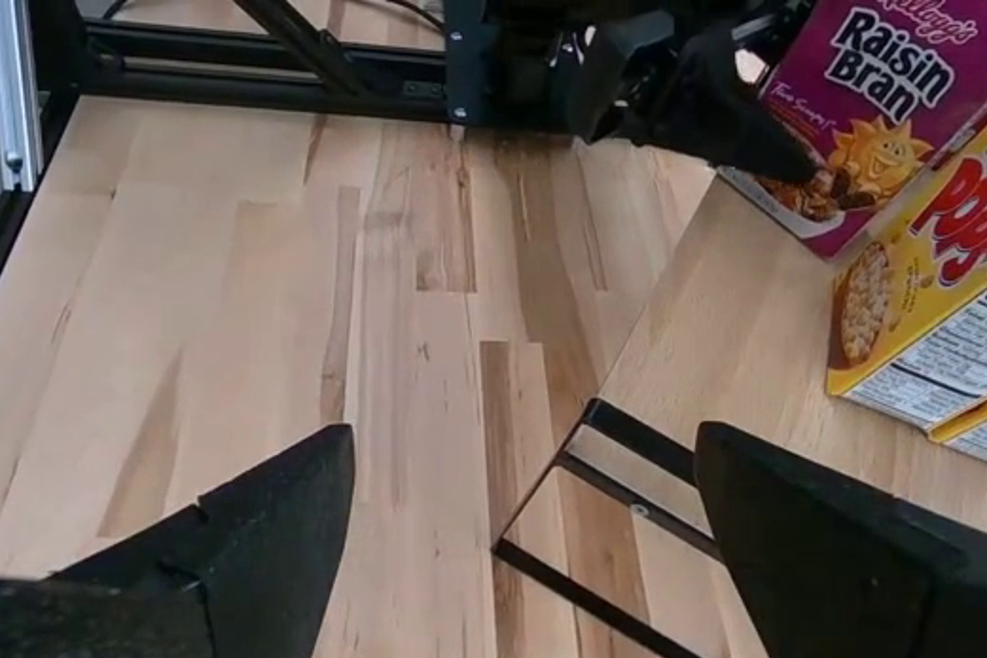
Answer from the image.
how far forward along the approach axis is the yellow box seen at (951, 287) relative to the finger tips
Along the tool axis, the yellow box seen at (951, 287) sits beyond the tool tip by 10.2 cm.
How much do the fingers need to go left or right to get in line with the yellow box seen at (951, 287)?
Measured sideways from the fingers, the position of the yellow box seen at (951, 287) is 14.9 cm to the right.
